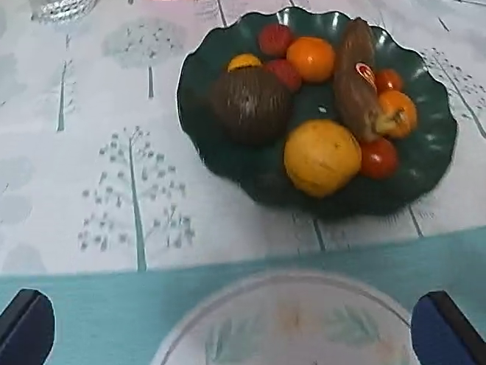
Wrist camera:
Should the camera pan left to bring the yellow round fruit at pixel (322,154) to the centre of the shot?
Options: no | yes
no
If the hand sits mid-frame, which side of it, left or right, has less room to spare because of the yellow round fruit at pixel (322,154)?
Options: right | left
right
